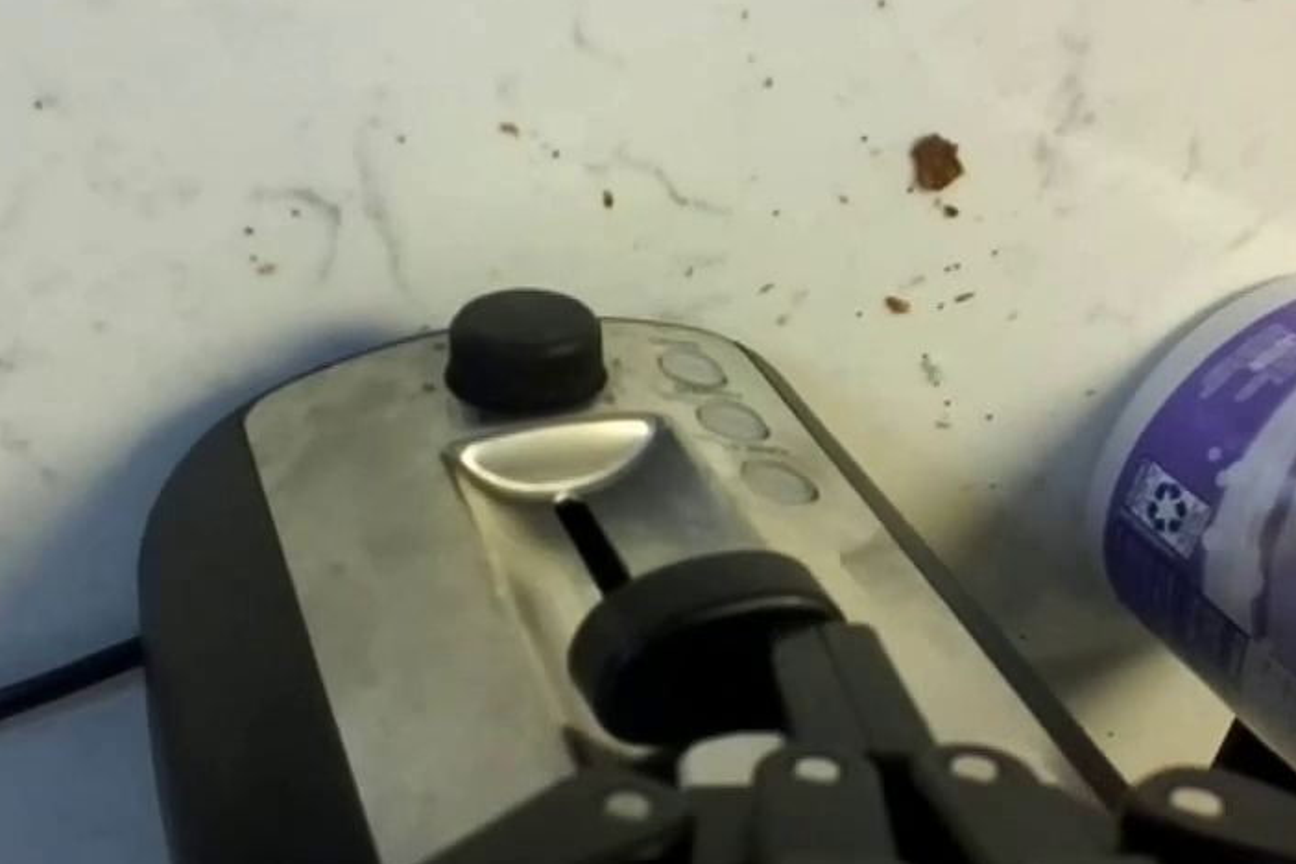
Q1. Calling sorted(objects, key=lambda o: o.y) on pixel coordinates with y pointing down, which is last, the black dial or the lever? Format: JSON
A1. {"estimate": "the lever"}

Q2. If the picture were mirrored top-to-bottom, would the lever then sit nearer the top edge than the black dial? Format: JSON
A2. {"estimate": "yes"}

